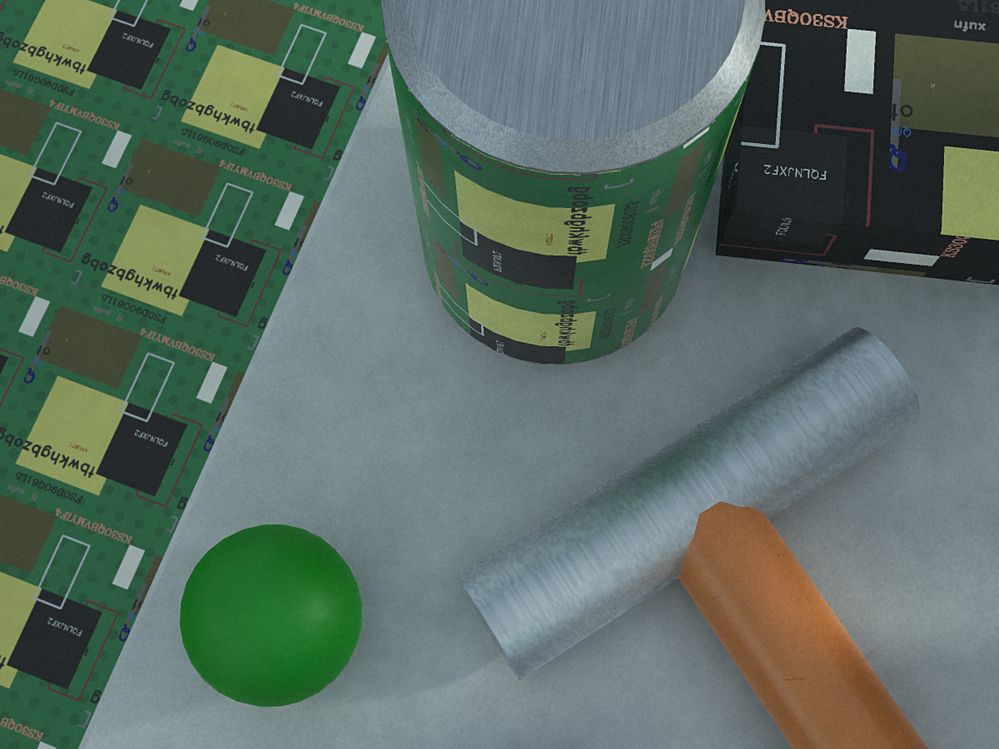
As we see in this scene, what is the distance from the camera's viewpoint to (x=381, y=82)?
0.368m

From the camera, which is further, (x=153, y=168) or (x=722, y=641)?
(x=153, y=168)

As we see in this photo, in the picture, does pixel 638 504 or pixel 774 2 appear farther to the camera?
pixel 774 2

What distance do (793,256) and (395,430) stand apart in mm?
107

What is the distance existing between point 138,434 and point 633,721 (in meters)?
1.013

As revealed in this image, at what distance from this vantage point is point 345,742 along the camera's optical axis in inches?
12.69

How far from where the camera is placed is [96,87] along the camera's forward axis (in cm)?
136.6

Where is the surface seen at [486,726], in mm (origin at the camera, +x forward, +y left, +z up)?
(323, 3, -81)

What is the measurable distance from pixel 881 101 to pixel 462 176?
131 millimetres

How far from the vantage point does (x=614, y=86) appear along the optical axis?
0.232m

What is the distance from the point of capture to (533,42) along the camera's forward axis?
0.235 metres

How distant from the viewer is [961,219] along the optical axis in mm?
324

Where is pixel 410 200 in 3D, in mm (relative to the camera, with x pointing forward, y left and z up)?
(359, 23, 45)

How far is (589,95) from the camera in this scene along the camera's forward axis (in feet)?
0.761

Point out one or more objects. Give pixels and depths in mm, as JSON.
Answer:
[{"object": "can", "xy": [564, 156], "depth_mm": 231}]

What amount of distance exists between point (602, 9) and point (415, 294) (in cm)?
12.9

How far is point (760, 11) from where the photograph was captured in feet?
0.785

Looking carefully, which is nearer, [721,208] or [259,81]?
[721,208]
